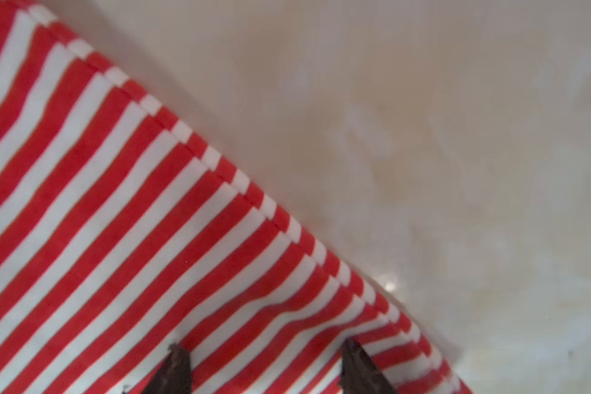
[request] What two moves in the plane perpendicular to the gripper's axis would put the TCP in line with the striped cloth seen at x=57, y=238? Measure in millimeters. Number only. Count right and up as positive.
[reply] (-56, 38)
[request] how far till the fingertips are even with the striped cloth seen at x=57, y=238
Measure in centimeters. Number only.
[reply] 0.8
